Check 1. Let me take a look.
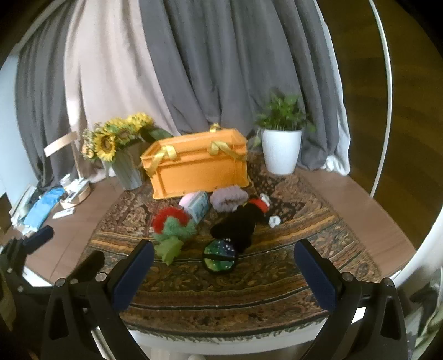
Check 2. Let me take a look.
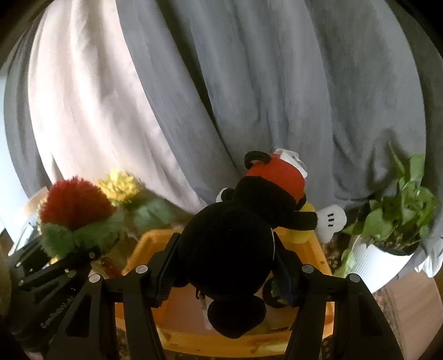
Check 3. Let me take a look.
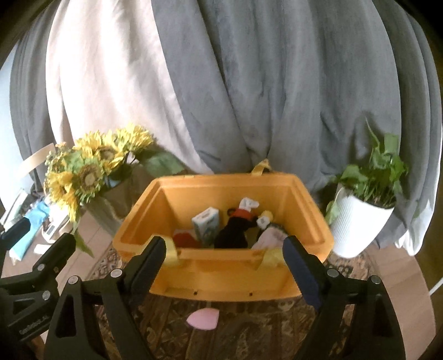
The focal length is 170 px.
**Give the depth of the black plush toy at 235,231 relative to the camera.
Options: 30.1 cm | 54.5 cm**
30.1 cm

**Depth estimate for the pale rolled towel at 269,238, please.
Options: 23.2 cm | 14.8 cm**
23.2 cm

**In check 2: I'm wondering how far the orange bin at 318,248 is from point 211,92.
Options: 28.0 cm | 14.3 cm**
28.0 cm

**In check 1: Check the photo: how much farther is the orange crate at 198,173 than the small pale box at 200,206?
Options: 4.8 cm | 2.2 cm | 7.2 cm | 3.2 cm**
7.2 cm

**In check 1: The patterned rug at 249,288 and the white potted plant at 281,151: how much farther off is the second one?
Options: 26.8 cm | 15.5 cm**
26.8 cm

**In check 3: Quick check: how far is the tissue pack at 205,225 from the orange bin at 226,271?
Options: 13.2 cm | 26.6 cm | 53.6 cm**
13.2 cm

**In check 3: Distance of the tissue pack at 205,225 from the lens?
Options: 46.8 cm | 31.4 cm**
31.4 cm

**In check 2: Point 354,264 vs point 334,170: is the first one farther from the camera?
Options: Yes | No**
No

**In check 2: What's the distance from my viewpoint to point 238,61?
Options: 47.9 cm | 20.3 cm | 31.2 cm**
20.3 cm

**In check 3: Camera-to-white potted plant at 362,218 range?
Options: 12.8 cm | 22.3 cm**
22.3 cm

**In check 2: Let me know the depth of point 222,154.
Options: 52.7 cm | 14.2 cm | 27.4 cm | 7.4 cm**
27.4 cm

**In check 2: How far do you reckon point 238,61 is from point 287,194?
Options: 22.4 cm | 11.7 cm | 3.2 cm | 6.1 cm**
22.4 cm

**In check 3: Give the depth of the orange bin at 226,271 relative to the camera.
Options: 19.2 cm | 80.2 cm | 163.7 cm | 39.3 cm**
19.2 cm

